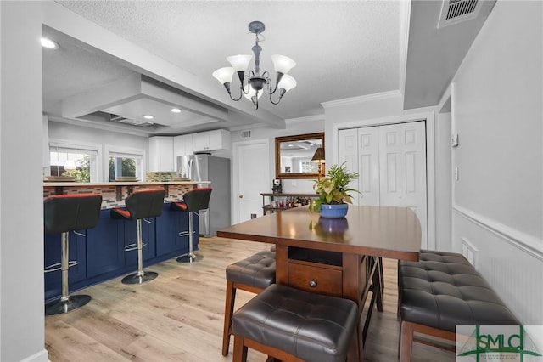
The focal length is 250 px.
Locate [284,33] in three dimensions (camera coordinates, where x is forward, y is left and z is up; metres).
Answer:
(2.07, -0.11, 1.23)

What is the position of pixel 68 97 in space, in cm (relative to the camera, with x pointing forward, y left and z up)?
(358, 294, 121)

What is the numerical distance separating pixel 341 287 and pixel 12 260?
68.1 inches

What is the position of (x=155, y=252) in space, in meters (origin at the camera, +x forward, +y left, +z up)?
(3.44, 1.61, -1.00)

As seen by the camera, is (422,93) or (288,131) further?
(288,131)

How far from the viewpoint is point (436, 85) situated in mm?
2600

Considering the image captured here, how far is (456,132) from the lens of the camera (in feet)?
7.38

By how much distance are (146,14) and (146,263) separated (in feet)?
9.42

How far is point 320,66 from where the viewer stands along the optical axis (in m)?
2.69

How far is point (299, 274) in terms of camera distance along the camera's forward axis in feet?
4.25

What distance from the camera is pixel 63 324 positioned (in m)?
1.98

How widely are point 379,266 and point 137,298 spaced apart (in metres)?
2.31

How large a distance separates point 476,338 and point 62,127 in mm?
6048

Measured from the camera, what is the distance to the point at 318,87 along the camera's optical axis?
10.8ft

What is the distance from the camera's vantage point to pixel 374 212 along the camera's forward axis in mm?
2078

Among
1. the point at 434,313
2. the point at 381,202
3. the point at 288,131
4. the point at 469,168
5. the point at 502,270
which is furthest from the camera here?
the point at 288,131

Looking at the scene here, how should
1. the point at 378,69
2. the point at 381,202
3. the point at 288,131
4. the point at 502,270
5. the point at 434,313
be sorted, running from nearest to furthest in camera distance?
the point at 434,313
the point at 502,270
the point at 378,69
the point at 381,202
the point at 288,131

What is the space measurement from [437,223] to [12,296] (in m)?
4.14

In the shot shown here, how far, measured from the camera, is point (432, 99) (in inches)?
121

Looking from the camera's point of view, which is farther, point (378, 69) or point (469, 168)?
point (378, 69)

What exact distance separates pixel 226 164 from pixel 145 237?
2.66m

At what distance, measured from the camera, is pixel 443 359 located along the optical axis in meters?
1.55

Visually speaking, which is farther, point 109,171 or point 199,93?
point 109,171
